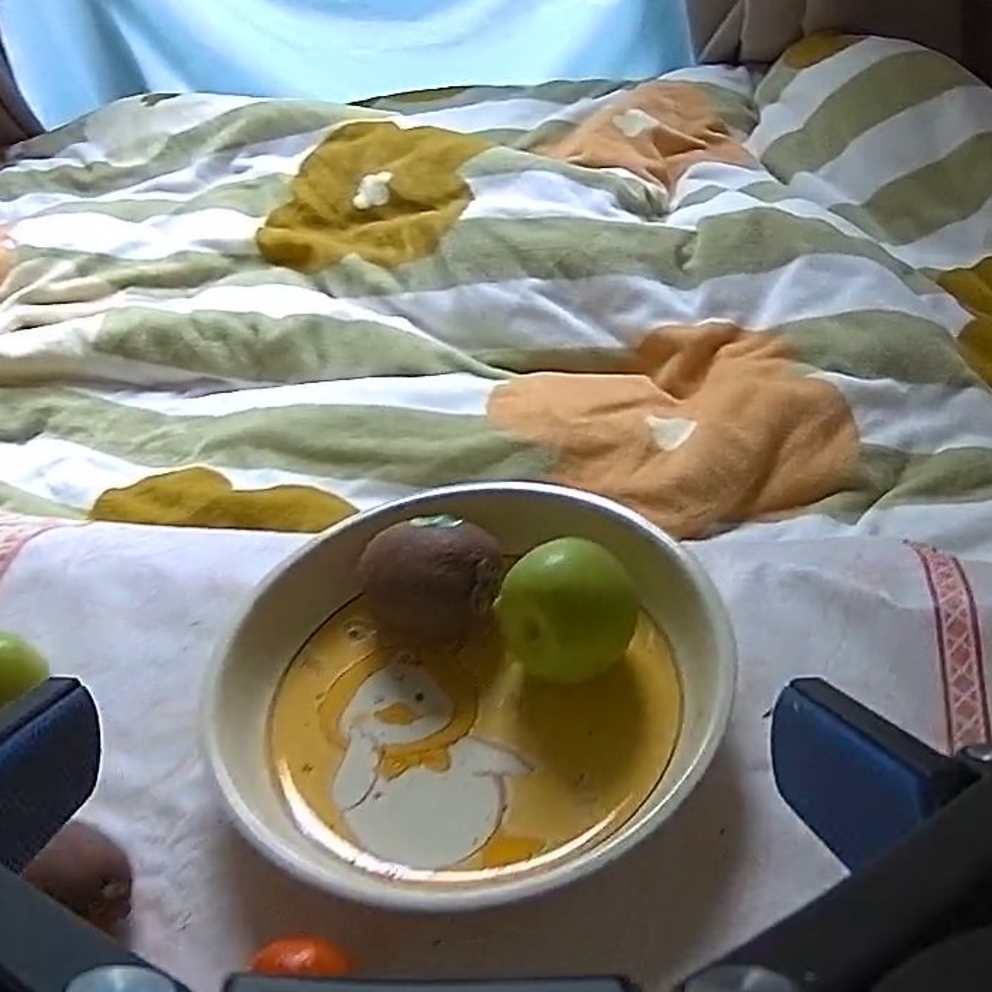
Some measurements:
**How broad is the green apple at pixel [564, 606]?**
51 millimetres

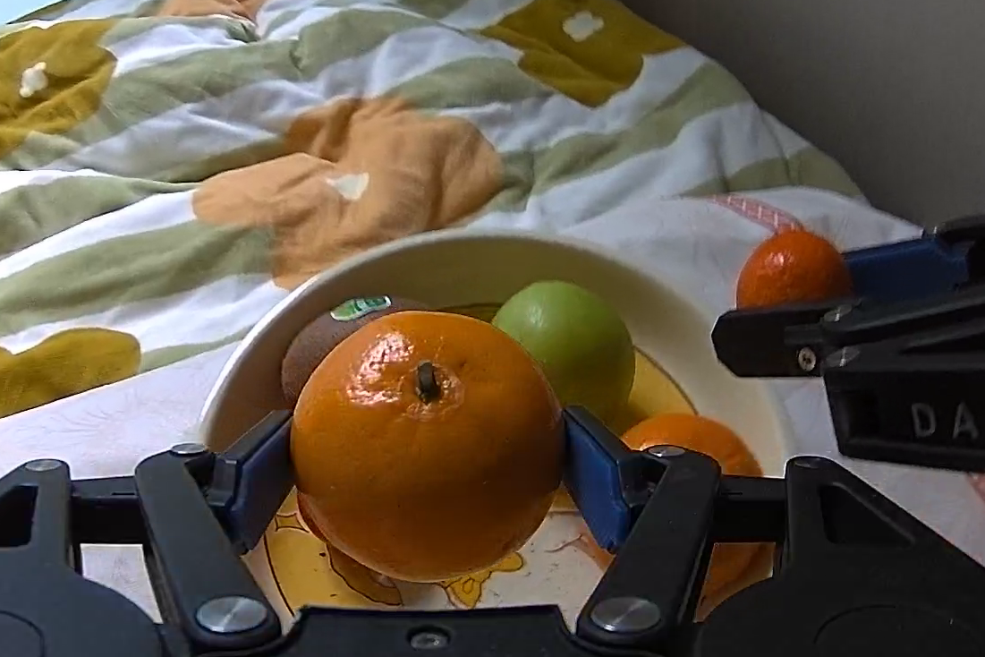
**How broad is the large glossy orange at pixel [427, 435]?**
53 millimetres

